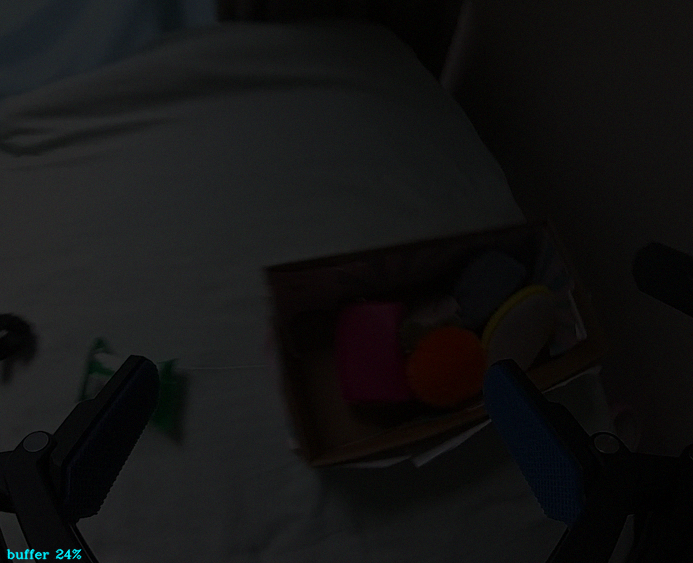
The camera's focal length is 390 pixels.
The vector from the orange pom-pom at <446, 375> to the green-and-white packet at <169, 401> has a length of 26 cm.
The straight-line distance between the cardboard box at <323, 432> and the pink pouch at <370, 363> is 8 cm.
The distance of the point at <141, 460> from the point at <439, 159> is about 52 cm.
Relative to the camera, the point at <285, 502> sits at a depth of 31 cm.
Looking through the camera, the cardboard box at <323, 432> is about 34 cm away.
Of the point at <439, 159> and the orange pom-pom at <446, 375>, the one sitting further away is the point at <439, 159>.
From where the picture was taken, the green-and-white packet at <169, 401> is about 34 cm away.
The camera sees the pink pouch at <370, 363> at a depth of 33 cm.
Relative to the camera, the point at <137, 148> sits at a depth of 47 cm.
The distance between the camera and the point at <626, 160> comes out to 43 cm.
